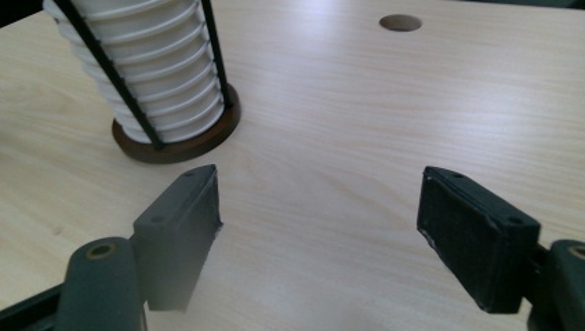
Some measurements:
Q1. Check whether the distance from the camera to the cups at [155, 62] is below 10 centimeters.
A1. No

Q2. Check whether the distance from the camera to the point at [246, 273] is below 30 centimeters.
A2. Yes

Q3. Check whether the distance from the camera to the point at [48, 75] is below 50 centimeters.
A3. Yes

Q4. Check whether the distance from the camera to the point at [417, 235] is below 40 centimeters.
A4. Yes

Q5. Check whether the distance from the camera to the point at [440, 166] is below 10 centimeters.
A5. No

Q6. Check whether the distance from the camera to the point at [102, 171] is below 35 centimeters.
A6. Yes

